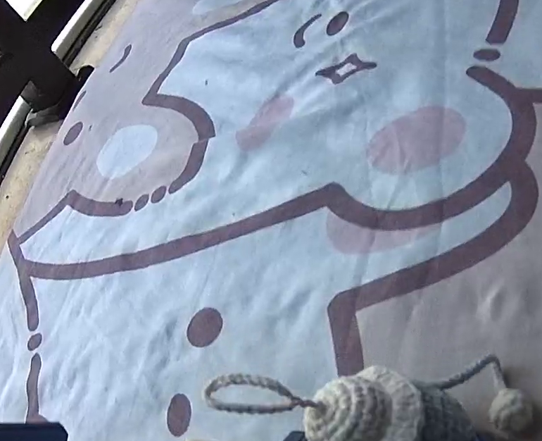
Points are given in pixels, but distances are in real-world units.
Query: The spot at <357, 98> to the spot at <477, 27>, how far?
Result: 9 cm.
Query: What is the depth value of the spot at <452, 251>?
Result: 21 cm.
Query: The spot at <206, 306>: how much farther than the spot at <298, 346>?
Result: 4 cm.
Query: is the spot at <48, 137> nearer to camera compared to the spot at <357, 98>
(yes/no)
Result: No.
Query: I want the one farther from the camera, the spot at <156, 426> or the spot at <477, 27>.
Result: The spot at <477, 27>.
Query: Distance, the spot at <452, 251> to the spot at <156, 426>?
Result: 16 cm.
